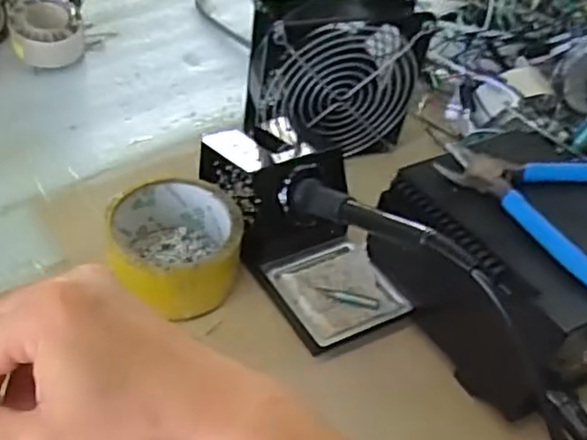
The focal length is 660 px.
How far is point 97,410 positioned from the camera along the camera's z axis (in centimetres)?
22.6

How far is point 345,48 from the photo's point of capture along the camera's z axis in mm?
482

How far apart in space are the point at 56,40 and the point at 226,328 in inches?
13.06

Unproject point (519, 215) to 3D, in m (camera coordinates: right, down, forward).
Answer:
(0.118, -0.001, 0.371)

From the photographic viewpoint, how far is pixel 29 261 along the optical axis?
1.405 feet

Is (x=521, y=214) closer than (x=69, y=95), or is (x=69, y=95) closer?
(x=521, y=214)

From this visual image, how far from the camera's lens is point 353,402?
15.36 inches

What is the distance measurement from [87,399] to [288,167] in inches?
8.75

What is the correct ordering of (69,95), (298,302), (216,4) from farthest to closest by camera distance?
(216,4) → (69,95) → (298,302)

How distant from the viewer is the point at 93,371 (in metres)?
0.230

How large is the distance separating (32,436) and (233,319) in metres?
0.201

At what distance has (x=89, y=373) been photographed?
229 mm

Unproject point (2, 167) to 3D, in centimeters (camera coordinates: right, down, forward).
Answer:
(-23.1, -4.2, 50.1)

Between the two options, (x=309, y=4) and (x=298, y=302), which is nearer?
(x=298, y=302)

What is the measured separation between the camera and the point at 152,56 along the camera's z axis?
2.103 feet

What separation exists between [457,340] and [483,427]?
52 millimetres

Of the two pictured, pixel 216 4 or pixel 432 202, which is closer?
pixel 432 202

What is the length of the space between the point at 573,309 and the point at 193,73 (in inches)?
16.13

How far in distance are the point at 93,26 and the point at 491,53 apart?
377mm

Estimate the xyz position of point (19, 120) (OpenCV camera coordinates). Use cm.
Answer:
(-23.3, -8.5, 54.4)

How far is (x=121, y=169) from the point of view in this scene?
502 mm

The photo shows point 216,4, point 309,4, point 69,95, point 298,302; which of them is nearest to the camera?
point 298,302

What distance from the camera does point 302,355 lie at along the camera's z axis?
1.322ft
